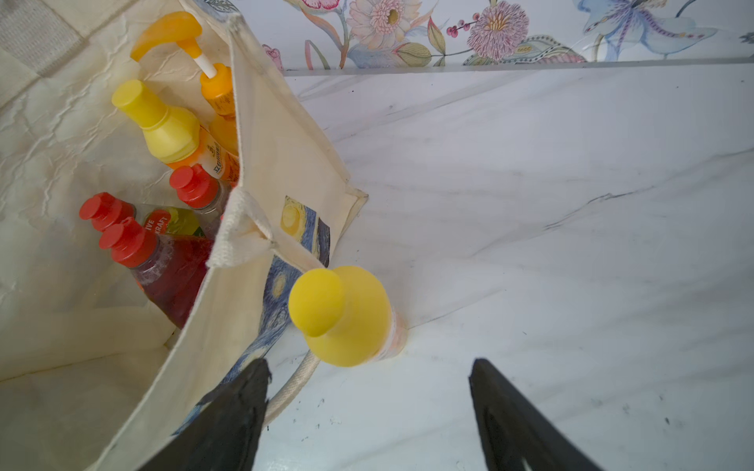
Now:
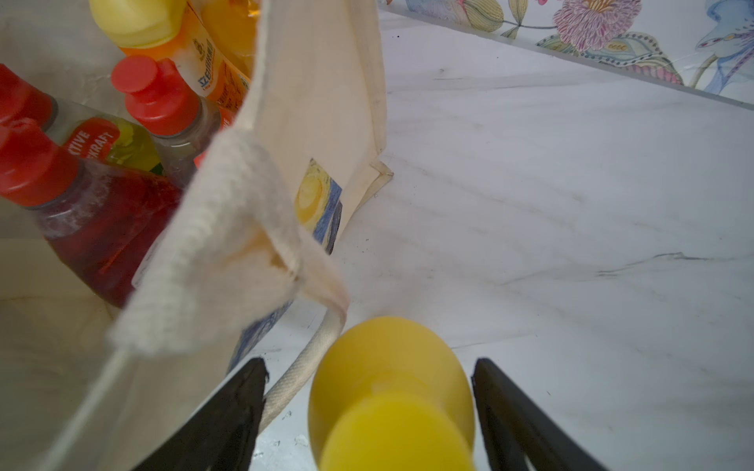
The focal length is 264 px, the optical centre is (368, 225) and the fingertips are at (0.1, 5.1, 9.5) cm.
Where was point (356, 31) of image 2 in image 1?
[296, 117]
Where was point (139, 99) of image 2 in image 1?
[185, 190]
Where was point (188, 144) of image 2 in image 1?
[214, 210]
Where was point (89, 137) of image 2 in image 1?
[154, 222]
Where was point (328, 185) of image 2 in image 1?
[304, 210]
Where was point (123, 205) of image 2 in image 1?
[182, 257]
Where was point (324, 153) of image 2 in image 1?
[296, 192]
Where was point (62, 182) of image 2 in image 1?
[150, 248]
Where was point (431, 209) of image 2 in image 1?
[403, 214]
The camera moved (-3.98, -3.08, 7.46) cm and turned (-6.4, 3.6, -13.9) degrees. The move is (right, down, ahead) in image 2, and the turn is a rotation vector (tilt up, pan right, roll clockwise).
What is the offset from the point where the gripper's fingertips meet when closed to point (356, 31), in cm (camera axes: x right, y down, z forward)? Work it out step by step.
Match in image 1: (296, 117)
Lens distortion: small
Corrected for the turn = (296, 117) rotated by (6.4, -3.6, 13.9) degrees = (307, 61)
Parallax in x = 307 − 356 = -49 px
Pixels from centre = 307 − 368 = -61 px
Depth = (focal length × move right − pixels from centre × move ahead) ÷ parallax = (264 × (-3.98) − (-61) × 7.46) ÷ (-49) = (-1050.72 − (-455.06)) ÷ (-49) = -595.66 ÷ (-49) = 12.2 cm
Right of the camera ≈ -0.5 cm
Down from the camera ≈ -8.4 cm
Offset = (right, down, depth) − fingertips = (-0.5, -8.4, 12.2) − (0.1, 5.1, 9.5) = (-0.6, -13.5, 2.7) cm
Between the fingers? no
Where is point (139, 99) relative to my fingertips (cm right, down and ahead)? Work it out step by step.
Match in image 1: (185, 190)
Lens distortion: small
Corrected for the turn = (185, 190) rotated by (6.4, -3.6, 13.9) degrees = (172, 108)
Parallax in x = 172 − 139 = 33 px
Pixels from centre = 172 − 368 = -196 px
Depth = (focal length × move right − pixels from centre × move ahead) ÷ parallax = (264 × (-3.98) − (-196) × 7.46) ÷ 33 = (-1050.72 − (-1462.16)) ÷ 33 = 411.44 ÷ 33 = 12.5 cm
Right of the camera ≈ -10.9 cm
Down from the camera ≈ -5.5 cm
Offset = (right, down, depth) − fingertips = (-10.9, -5.5, 12.5) − (0.1, 5.1, 9.5) = (-11.0, -10.6, 3.0) cm
Between the fingers? no
